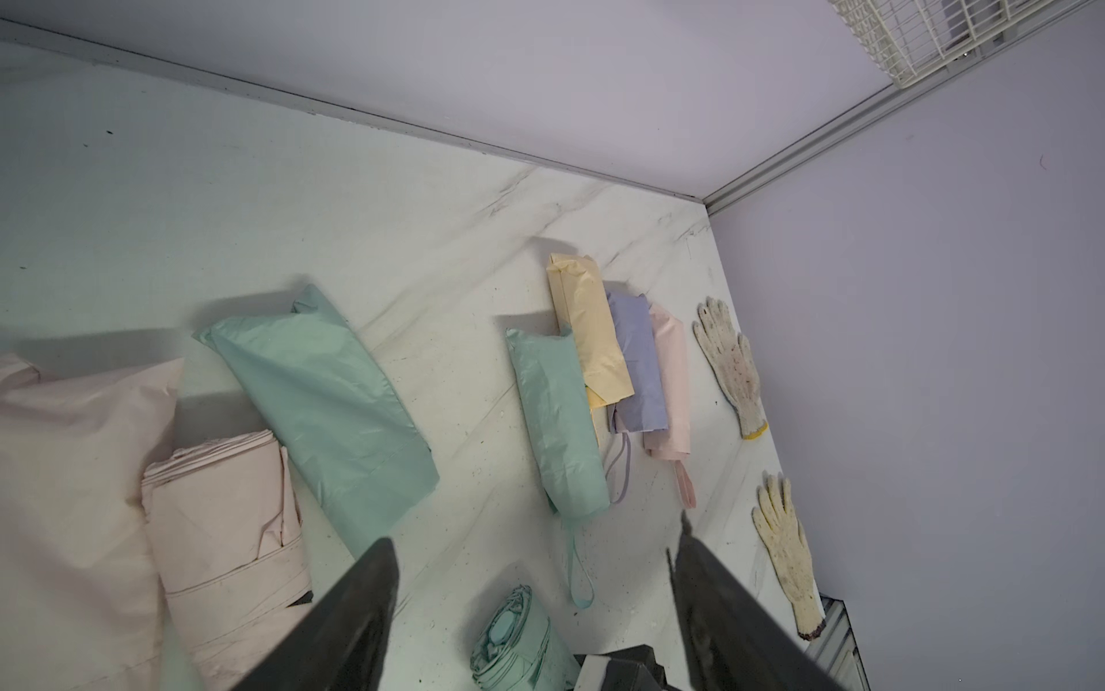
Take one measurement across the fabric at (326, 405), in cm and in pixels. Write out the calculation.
Actual span ≈ 16.3 cm
Edge pixels: (262, 316), (403, 513)
Span in the image = √((403 - 262)² + (513 - 316)²) = 242 px
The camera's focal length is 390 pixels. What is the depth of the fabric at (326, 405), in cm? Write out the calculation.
Depth = focal length · actual span / span in the image = 390 · 16.3 / 242 = 26.3 cm
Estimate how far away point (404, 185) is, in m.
0.38
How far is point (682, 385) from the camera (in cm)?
49.0
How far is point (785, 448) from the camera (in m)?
0.73
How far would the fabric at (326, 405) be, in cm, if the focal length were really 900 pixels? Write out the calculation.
Depth = focal length · actual span / span in the image = 900 · 16.3 / 242 = 60.6 cm
